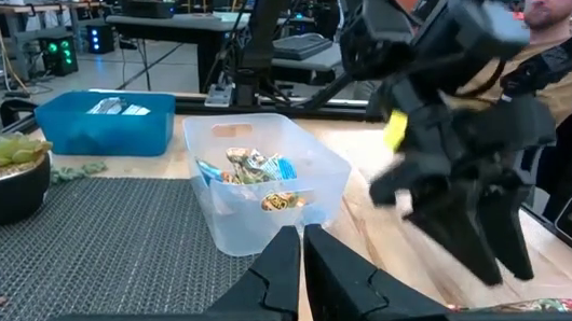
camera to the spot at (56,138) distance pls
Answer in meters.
0.482 meters.
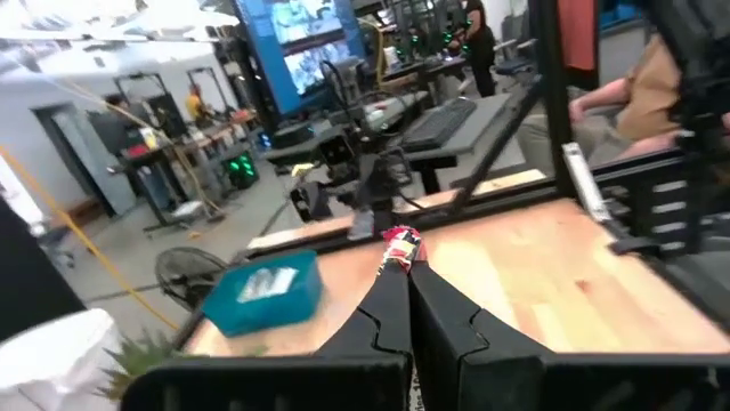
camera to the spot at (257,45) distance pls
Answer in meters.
1.111 meters.
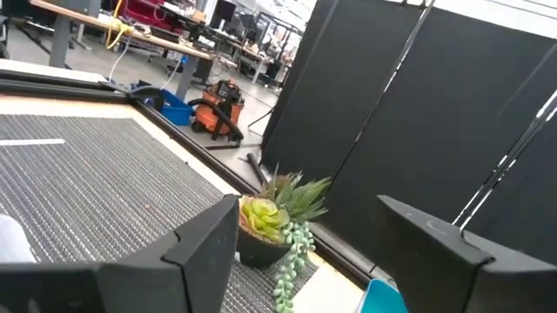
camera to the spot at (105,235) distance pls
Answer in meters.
0.307 meters.
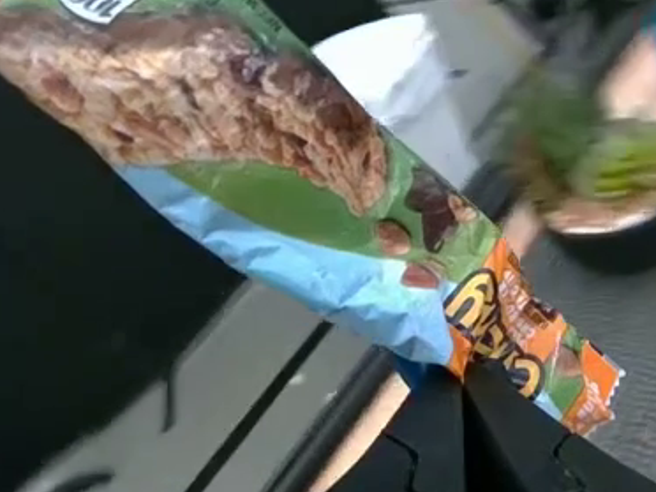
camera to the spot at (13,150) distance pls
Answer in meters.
1.747 meters.
